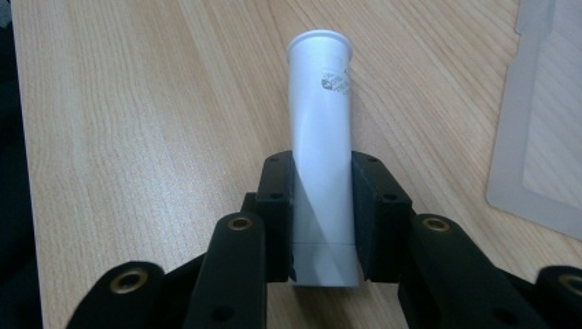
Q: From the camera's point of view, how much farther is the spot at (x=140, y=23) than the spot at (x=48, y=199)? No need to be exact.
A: 35 mm
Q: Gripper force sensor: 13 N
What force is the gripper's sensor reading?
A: 13 N
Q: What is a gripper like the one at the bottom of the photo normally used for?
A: Grasping and holding objects
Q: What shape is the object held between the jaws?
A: A long cylinder
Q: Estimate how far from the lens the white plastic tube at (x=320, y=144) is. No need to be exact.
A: 89 mm
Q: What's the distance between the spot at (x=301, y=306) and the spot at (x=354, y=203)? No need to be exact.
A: 39 mm
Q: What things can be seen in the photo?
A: A white tube, a black gripper, a wooden-looking tabletop and part of a translucent plastic item.
